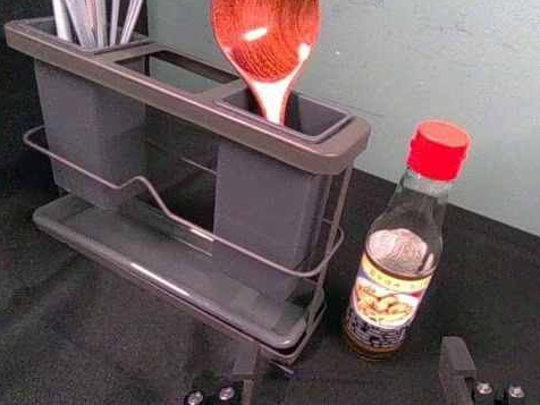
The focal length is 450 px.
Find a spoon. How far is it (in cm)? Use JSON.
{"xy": [264, 7], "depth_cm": 25.2}
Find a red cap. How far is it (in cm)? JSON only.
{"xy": [438, 148], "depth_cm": 23.3}
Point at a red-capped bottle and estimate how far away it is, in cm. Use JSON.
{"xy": [403, 251], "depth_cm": 26.4}
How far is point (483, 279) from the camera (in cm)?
41.4
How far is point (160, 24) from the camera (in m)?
0.913
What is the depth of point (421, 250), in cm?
26.3
